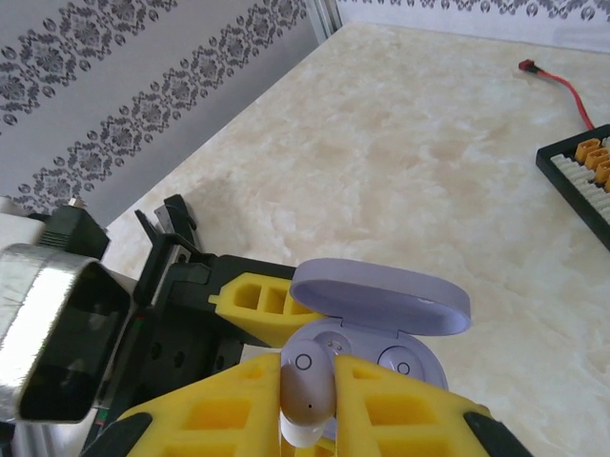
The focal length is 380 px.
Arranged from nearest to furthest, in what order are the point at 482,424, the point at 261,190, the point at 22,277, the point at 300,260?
the point at 482,424 → the point at 22,277 → the point at 300,260 → the point at 261,190

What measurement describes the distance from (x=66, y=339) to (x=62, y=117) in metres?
0.54

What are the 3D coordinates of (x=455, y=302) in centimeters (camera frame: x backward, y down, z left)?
(-10.8, 2.0, -4.3)

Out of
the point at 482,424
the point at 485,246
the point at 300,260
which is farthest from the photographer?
the point at 300,260

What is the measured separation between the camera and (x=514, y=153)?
385mm

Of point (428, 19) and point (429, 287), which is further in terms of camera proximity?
point (428, 19)

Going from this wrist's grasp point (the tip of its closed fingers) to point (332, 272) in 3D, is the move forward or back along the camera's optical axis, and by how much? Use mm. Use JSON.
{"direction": "forward", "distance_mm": 19}

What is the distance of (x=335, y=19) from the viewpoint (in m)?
0.69

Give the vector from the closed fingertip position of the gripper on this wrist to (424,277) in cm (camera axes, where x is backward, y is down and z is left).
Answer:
(-1.6, -2.2, -3.4)

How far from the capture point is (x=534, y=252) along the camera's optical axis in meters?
0.32

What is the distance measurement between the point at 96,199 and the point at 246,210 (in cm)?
28.5

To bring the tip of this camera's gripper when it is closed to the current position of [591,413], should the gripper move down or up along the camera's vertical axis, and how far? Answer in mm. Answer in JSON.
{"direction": "down", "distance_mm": 84}

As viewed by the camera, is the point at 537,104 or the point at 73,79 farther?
the point at 73,79

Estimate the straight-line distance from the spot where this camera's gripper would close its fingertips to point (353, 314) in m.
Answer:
0.04

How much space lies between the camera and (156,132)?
24.06 inches

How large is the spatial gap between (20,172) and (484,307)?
1.975ft

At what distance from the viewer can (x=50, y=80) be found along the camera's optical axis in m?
0.49

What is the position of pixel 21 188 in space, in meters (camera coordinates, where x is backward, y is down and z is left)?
(-0.526, -0.063, 0.403)

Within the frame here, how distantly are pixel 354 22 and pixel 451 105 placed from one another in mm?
324

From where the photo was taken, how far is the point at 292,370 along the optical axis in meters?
0.09

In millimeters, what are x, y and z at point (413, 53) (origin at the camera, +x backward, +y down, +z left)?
(-552, -265, -160)

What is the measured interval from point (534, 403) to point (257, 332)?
217 mm

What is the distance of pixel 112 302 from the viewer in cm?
11.9

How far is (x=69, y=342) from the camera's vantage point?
0.326 ft

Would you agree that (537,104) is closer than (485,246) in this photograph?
No

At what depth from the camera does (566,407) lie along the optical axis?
250 mm

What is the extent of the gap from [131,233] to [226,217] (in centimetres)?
16.0
